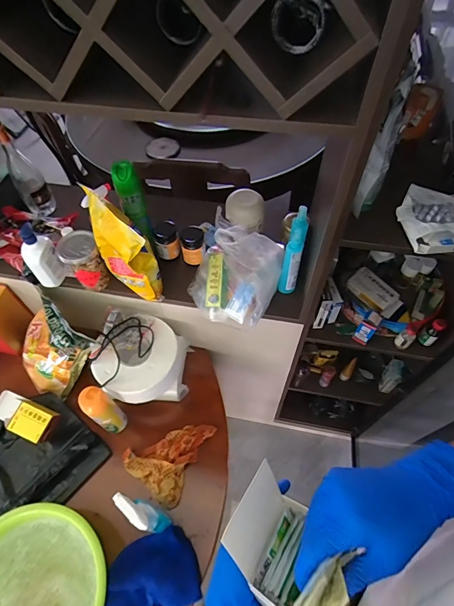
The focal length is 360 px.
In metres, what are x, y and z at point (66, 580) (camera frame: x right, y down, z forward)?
(-0.348, 0.600, 0.774)

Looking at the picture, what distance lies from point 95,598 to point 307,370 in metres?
0.815

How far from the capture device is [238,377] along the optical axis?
1.289 metres

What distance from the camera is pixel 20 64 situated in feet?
1.652

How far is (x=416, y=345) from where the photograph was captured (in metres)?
0.959

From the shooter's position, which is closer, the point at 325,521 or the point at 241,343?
the point at 325,521

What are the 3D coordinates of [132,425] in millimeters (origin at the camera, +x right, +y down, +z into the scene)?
(-287, 371, 1084)

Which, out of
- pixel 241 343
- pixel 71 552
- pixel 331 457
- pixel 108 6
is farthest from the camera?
pixel 331 457

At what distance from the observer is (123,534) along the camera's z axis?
0.910 meters

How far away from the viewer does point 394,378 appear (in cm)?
118.4

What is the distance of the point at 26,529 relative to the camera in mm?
823

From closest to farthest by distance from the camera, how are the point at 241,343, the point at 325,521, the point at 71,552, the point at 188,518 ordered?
the point at 325,521
the point at 71,552
the point at 188,518
the point at 241,343

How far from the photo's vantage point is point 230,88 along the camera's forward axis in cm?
57.5

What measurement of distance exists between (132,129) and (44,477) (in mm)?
1305

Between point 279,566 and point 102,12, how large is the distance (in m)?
0.640

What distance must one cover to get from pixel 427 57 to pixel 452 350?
1.247 metres

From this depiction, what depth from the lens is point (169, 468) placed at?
0.896 m

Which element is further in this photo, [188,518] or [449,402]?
[449,402]

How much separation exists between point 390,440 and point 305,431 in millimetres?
353

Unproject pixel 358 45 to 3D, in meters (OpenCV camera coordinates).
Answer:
(0.148, -0.289, 0.402)

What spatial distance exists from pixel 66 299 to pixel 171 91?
718 mm

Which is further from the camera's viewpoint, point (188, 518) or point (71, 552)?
point (188, 518)

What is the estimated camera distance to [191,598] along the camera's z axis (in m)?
0.748
